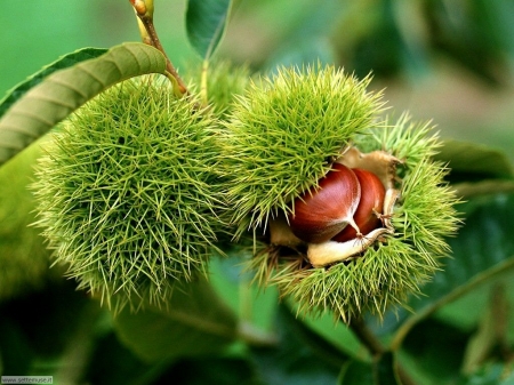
the spiky green husk near (131,193) width, estimated ... 7.5 cm
depth to the spiky green husk near (131,193) ... 31.1 cm
camera-to-glossy brown nut near (327,206) distance ... 32.1 cm
estimated 3D distance, the glossy brown nut near (327,206) to the spiky green husk near (131,193) ... 6.5 cm
